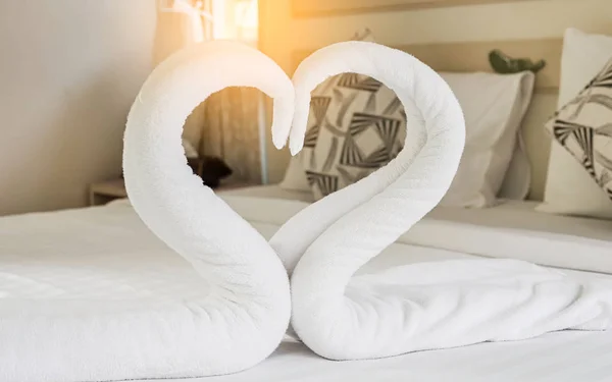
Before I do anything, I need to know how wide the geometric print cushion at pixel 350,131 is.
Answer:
~1.1ft
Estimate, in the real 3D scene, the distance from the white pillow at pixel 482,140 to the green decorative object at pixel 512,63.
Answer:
~0.8ft
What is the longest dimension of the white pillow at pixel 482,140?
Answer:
~2.1ft
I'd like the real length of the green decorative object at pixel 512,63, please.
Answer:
~0.5ft
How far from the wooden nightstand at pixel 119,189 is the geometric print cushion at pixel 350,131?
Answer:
~3.0ft
